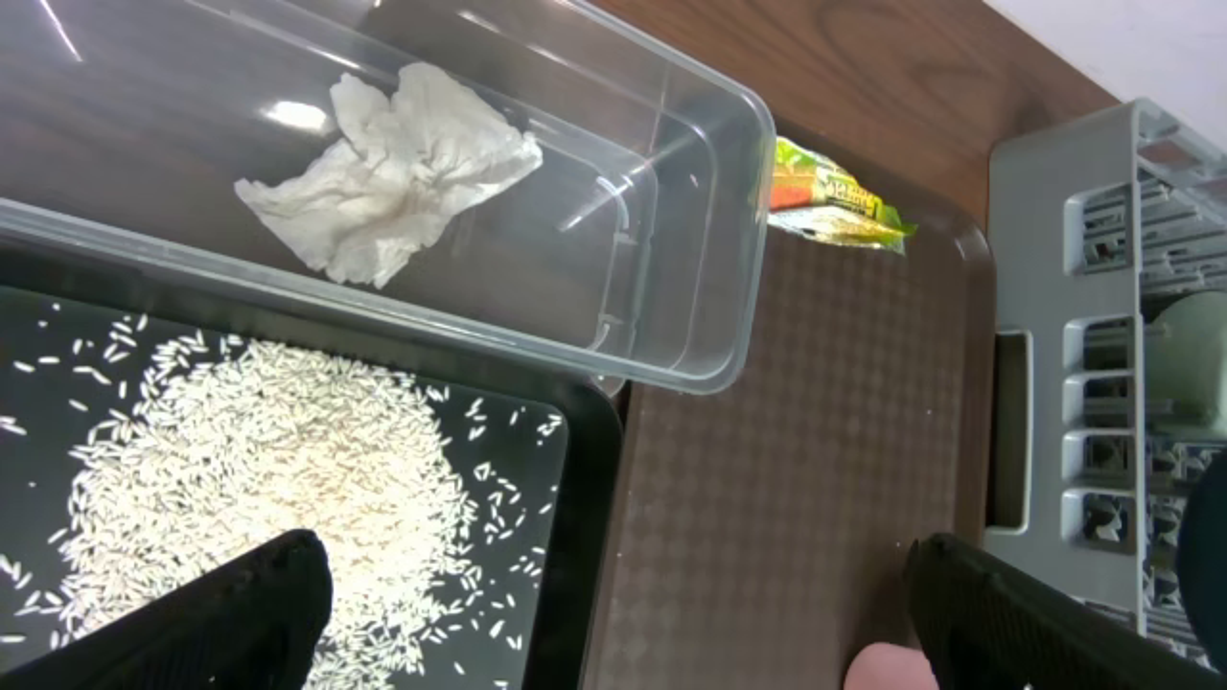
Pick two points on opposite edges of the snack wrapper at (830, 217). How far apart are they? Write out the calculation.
Real span ~ 5.0 cm
Edge pixels: (819, 241), (850, 175)
Span in pixels = sqrt((850 - 819)**2 + (241 - 175)**2) = 73 px
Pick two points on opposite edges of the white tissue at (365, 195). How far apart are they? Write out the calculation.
Real span ~ 10.2 cm
Edge pixels: (302, 259), (470, 91)
Span in pixels = sqrt((470 - 302)**2 + (259 - 91)**2) = 238 px
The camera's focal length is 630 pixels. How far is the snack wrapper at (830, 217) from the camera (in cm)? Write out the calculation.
Depth = focal length * real span / span in pixels = 630 * 5.0 / 73 = 43.2 cm
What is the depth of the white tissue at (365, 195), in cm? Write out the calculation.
Depth = focal length * real span / span in pixels = 630 * 10.2 / 238 = 27.0 cm
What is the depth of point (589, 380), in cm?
30.8
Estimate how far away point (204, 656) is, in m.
0.068
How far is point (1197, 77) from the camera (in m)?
0.590
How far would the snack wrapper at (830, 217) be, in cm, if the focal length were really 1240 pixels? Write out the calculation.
Depth = focal length * real span / span in pixels = 1240 * 5.0 / 73 = 84.9 cm
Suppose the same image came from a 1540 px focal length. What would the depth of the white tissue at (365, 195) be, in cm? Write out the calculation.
Depth = focal length * real span / span in pixels = 1540 * 10.2 / 238 = 66.0 cm
